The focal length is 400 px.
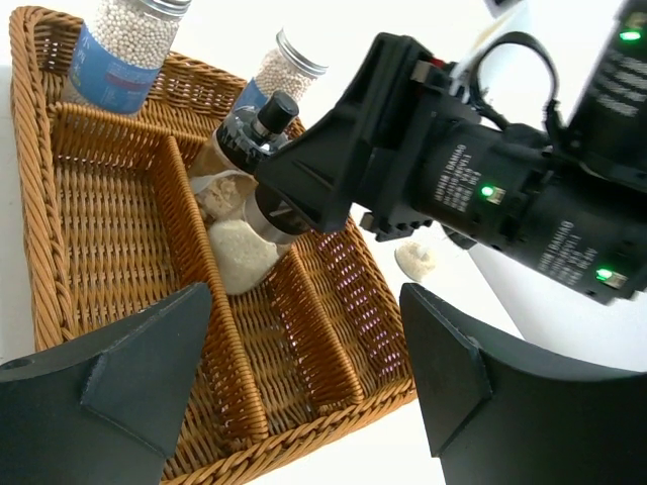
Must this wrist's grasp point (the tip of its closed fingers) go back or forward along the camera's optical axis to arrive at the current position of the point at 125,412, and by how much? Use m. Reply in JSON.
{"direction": "back", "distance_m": 0.064}

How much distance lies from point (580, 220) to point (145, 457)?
0.178 m

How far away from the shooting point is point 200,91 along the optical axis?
0.447m

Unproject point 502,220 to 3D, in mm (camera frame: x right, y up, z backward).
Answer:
(87, 13, -182)

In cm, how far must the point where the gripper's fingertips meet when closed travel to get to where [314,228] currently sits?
7.1

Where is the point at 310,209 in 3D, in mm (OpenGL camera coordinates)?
(-3, 22, -229)

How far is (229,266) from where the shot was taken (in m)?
0.308

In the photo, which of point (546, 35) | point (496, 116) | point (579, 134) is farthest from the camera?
point (546, 35)

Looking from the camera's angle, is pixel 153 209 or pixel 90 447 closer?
pixel 90 447

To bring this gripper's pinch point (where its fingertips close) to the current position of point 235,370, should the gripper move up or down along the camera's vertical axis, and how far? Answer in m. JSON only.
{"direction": "down", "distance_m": 0.062}

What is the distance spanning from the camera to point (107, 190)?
329mm

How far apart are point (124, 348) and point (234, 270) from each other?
8.90 inches

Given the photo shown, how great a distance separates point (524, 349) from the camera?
0.082 meters

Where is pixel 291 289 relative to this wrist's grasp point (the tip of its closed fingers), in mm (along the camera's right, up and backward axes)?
(-17, -20, -197)

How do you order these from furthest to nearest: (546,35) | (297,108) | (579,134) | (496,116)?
(546,35) > (297,108) > (496,116) > (579,134)

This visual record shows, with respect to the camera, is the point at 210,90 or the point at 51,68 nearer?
the point at 51,68

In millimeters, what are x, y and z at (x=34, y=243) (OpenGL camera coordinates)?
(-155, 3, -215)

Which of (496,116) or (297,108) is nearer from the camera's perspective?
(496,116)

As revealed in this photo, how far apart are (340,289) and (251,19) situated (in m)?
0.506

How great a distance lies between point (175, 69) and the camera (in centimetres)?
41.3

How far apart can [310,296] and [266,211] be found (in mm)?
91

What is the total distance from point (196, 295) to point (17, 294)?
19.0 centimetres

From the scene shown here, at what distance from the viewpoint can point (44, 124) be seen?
262mm

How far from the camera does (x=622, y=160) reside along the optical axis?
14.2 cm

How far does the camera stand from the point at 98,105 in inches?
12.60

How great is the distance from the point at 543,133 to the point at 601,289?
0.254ft

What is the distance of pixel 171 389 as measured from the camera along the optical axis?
4.38 inches
